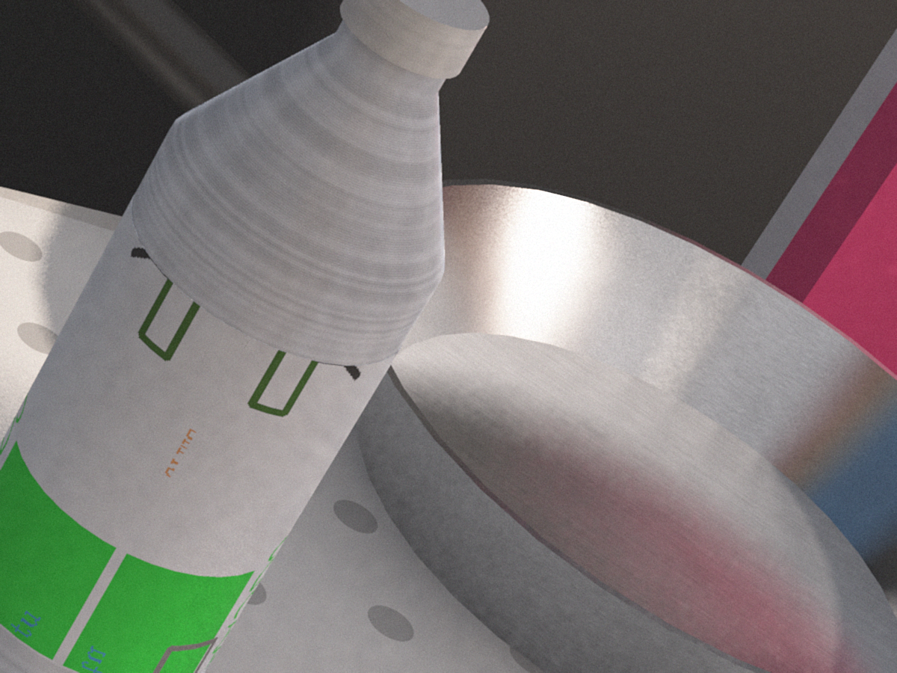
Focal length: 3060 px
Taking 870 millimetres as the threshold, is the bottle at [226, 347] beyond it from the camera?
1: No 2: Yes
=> 1: No
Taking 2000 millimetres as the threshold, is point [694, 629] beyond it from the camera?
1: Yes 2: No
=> 2: No
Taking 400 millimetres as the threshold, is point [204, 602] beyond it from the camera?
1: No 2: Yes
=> 2: Yes
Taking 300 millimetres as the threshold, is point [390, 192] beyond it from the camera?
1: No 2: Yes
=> 2: Yes
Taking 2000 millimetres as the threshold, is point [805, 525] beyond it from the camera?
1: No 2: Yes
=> 1: No
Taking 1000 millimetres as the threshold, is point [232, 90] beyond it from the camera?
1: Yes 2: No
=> 2: No
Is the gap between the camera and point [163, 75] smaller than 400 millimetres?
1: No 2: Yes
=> 1: No
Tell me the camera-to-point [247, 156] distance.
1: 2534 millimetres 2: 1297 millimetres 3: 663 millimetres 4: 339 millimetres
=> 3: 663 millimetres
